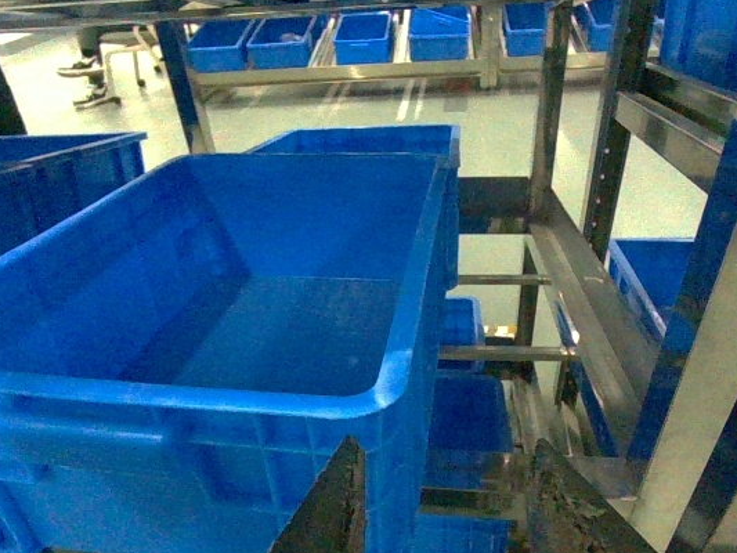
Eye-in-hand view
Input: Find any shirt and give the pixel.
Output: not found
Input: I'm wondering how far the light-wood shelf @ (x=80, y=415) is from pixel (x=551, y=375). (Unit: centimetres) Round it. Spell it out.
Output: light-wood shelf not visible
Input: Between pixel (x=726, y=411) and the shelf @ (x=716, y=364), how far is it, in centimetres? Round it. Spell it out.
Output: four centimetres
